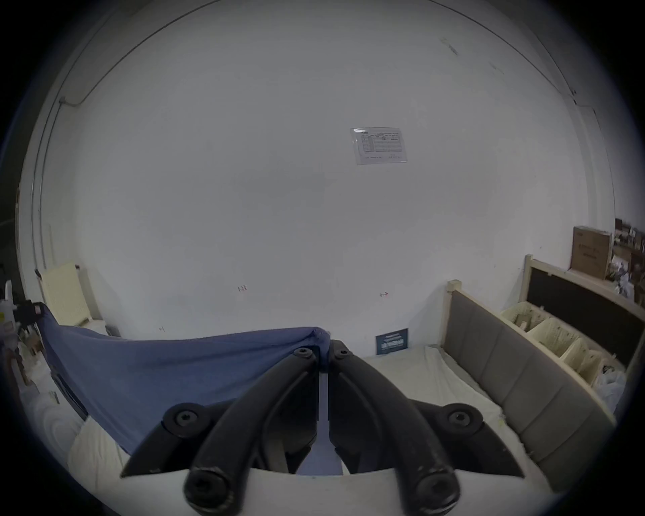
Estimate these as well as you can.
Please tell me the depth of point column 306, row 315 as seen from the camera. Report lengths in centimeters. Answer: Estimated at 81.7 centimeters.
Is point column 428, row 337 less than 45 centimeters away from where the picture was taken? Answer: no
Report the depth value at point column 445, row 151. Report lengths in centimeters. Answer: That's 68.3 centimeters.
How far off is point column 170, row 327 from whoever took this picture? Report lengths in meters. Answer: About 0.812 meters.
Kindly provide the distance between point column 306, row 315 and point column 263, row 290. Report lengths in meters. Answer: Roughly 0.218 meters.
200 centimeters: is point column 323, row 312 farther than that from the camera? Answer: no
